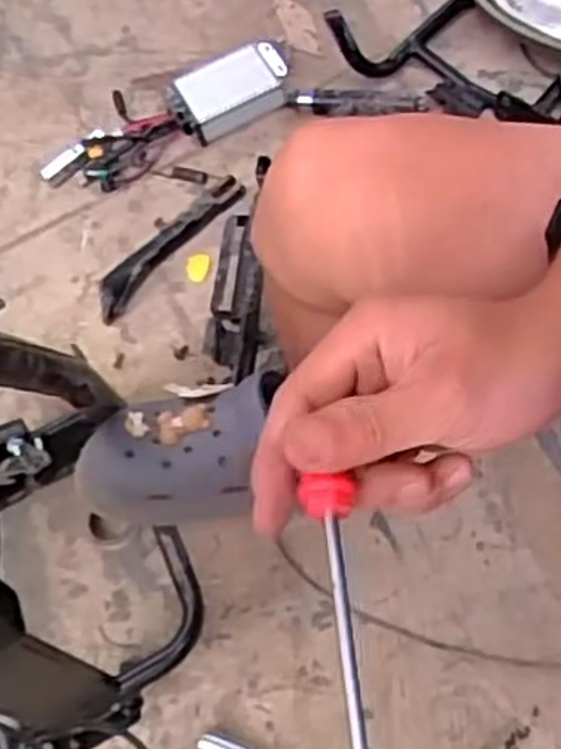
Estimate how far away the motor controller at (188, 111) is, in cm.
98.4
